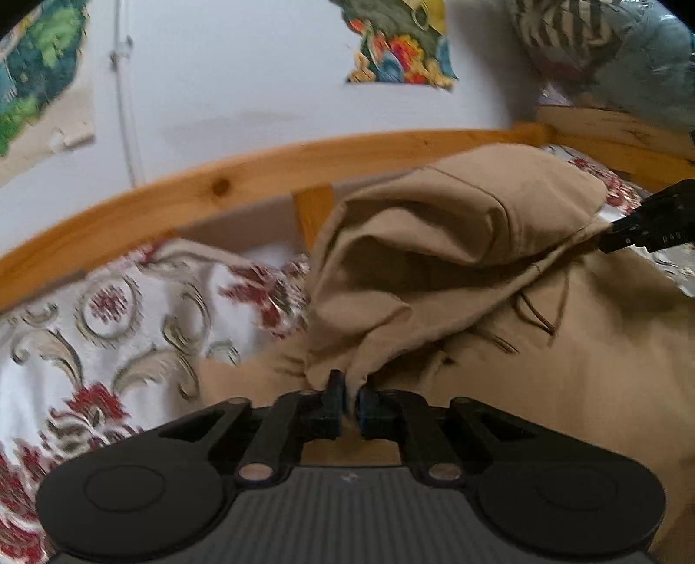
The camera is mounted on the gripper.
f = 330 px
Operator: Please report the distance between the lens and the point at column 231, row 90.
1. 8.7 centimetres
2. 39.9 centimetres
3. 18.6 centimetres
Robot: 2
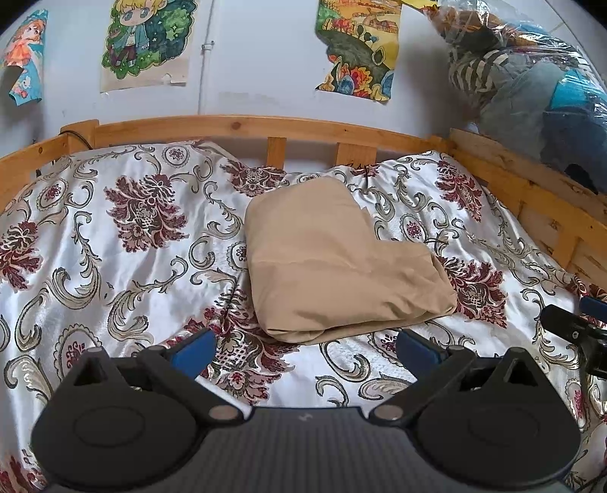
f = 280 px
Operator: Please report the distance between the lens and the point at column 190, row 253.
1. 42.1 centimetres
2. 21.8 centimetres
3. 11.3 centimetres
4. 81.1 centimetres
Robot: 1
